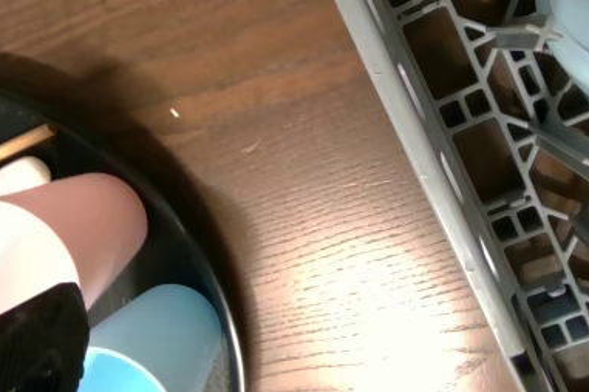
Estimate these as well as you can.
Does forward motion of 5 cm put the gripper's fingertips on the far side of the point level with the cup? no
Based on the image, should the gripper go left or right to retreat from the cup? right
